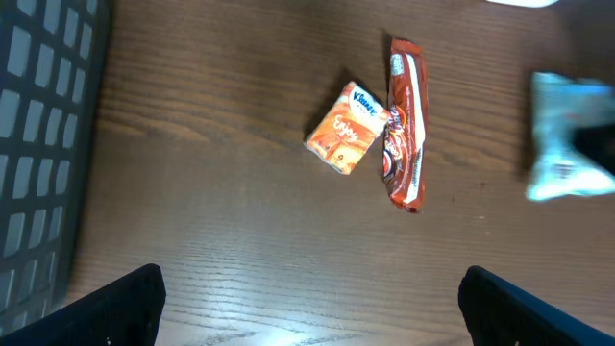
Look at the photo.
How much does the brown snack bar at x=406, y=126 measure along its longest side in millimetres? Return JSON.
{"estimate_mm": 166}

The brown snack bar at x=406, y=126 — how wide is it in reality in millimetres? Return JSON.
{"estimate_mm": 37}

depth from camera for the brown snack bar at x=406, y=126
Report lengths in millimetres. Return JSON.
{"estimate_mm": 304}

